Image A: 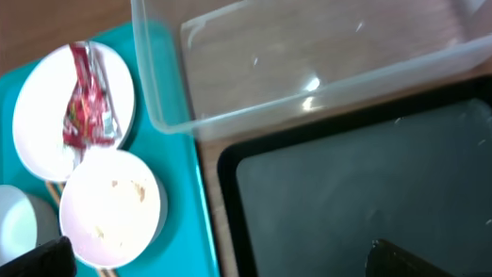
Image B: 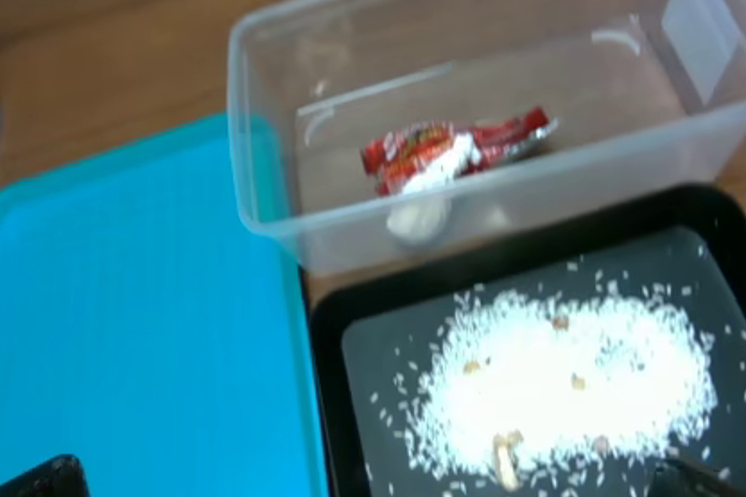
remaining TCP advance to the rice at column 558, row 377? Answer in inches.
9.2 in.
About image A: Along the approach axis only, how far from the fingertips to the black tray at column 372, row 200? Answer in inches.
6.8 in.
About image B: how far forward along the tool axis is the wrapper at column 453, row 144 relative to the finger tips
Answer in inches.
13.7 in.
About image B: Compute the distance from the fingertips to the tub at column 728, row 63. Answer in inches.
14.8 in.
